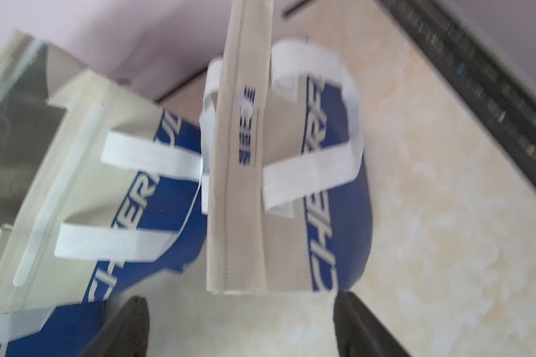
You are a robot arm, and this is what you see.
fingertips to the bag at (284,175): 12 cm.
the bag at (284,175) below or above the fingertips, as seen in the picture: Above.
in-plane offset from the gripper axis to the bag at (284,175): Right: 3 cm / down: 3 cm.
